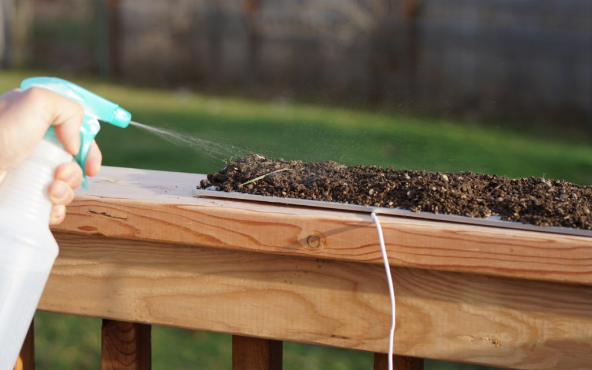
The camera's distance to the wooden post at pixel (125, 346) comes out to 89.7 cm.
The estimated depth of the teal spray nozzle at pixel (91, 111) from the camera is 73.7 cm.
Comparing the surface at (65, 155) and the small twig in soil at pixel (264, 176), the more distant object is the small twig in soil at pixel (264, 176).
